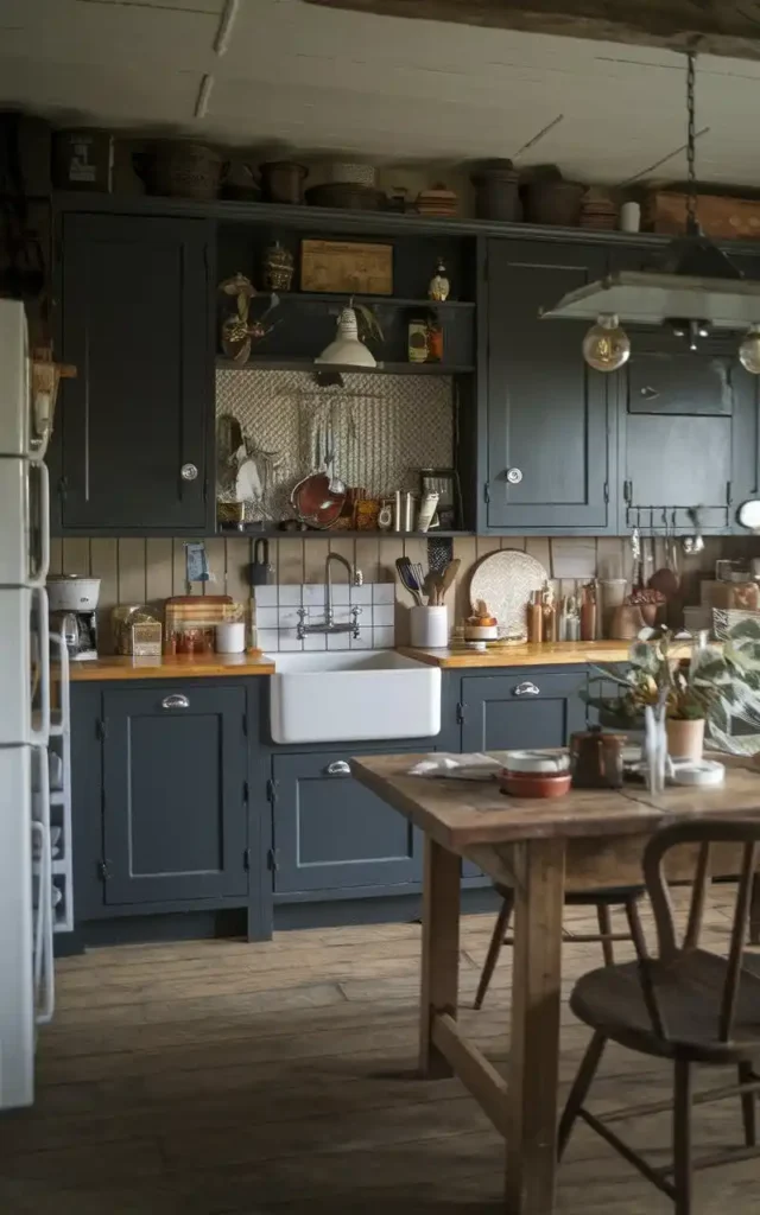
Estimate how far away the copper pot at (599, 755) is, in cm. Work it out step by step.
Edges: (596, 727), (596, 790)
Real span ≈ 13.7 cm
Span in pixels = 790 - 727 = 63 px
Focal length ≈ 1160 px
Distance = focal length · real span / span in pixels = 1160 · 13.7 / 63 = 252.3 cm
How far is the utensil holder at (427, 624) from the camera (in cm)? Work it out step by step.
Edges: (429, 605), (429, 650)
Real span ≈ 17.5 cm
Span in pixels = 650 - 605 = 45 px
Distance = focal length · real span / span in pixels = 1160 · 17.5 / 45 = 451.1 cm
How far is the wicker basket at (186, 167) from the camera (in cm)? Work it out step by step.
Edges: (151, 170), (221, 170)
Real span ≈ 24.9 cm
Span in pixels = 221 - 151 = 70 px
Distance = focal length · real span / span in pixels = 1160 · 24.9 / 70 = 412.6 cm
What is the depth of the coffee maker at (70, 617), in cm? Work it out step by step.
Edges: (77, 575), (72, 659)
Real span ≈ 29.6 cm
Span in pixels = √((77 - 72)² + (659 - 575)²) = 84 px
Distance = focal length · real span / span in pixels = 1160 · 29.6 / 84 = 408.8 cm
